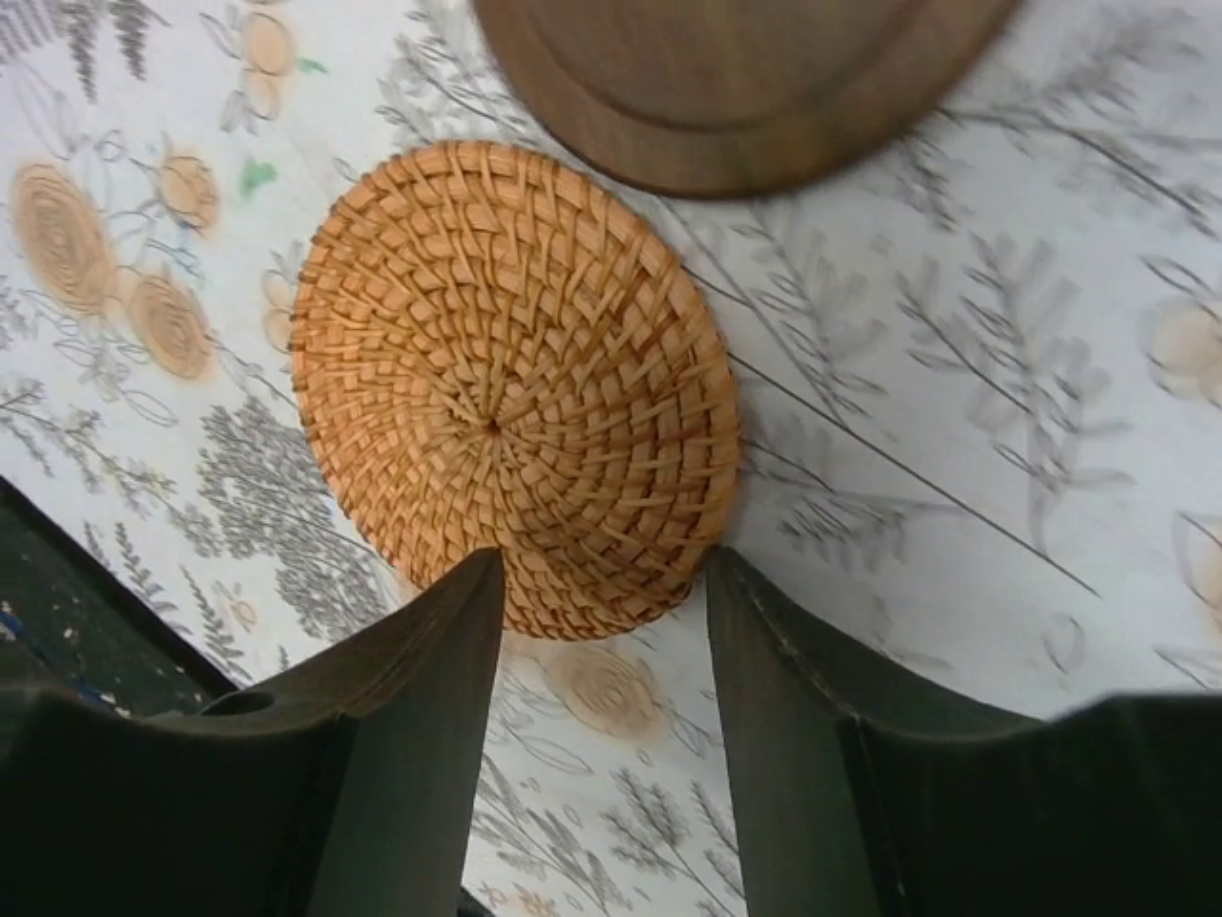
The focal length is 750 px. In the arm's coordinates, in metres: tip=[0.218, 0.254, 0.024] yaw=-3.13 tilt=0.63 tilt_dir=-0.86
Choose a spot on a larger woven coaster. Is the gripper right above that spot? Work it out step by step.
Larger woven coaster: at (516, 383)
Spot straight below the gripper: (617, 549)
Offset right in the picture ≈ -0.022 m
Offset up in the picture ≈ 0.033 m
Picture right, in the arm's axes = (cos(yaw), sin(yaw)) = (cos(-3.13), sin(-3.13)) = (-1.000, -0.012)
Picture up, in the arm's axes = (-sin(yaw), cos(yaw)) = (0.012, -1.000)
Move = offset right * picture right + offset up * picture up = -0.022 * (-1.000, -0.012) + 0.033 * (0.012, -1.000) = (0.022, -0.033) m
Target = tip + move = (0.218, 0.254) + (0.022, -0.033) = (0.240, 0.221) m
Length of the move = sqrt(0.022^2 + (-0.033)^2) = 0.040 m
Lined up (within 0.02 m)? 0.040 >= 0.02, so no
